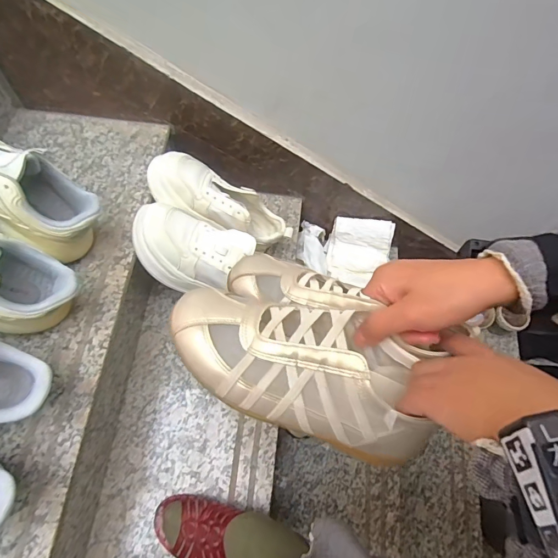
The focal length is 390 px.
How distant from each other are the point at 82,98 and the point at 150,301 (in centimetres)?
36.3

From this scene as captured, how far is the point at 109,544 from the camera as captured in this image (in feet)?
1.91

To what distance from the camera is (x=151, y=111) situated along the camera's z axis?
65.5 cm

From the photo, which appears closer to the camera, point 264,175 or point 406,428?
point 406,428

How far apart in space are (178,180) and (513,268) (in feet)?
1.61

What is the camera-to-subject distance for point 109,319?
1.785 ft

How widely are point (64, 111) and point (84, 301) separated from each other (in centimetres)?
35.6

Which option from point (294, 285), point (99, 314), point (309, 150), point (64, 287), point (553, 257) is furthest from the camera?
point (309, 150)

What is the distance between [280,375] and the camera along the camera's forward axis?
0.30m

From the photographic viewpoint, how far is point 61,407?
19.60 inches

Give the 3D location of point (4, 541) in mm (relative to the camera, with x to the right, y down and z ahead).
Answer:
(-309, 295, 440)

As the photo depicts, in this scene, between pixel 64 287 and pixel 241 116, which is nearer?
pixel 64 287

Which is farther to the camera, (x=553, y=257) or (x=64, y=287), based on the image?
(x=64, y=287)

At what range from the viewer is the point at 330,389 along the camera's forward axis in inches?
11.87

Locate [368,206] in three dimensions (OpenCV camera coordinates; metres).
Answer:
(0.192, -0.155, 0.842)

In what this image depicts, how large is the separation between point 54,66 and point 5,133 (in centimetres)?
14.5

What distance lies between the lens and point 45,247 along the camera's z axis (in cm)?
52.3

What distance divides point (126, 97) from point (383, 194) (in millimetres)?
504

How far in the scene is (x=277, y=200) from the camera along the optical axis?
32.55 inches

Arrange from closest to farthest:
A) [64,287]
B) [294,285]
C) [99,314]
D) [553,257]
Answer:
[553,257], [294,285], [64,287], [99,314]

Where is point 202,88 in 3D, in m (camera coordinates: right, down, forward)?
(-0.118, -0.295, 0.606)

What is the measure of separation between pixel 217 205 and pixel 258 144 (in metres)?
0.15

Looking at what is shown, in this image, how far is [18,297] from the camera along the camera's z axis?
0.49m
